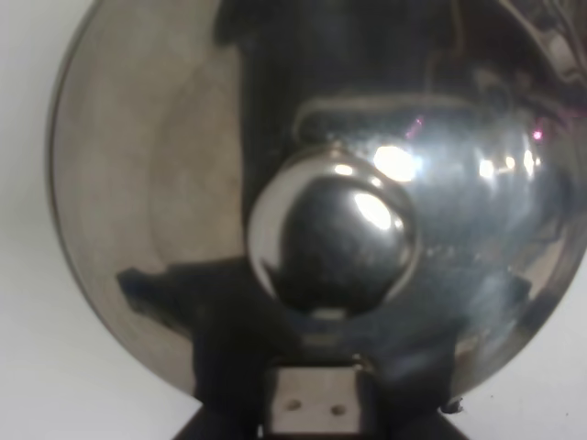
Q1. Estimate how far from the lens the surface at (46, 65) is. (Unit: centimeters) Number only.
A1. 29.5

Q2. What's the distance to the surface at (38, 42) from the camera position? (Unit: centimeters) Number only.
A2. 29.3

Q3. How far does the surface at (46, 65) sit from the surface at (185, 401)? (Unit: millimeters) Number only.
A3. 193

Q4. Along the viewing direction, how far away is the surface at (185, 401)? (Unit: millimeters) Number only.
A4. 303

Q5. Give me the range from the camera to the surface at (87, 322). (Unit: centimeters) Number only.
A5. 30.9

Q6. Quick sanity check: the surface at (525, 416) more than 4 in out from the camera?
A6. Yes

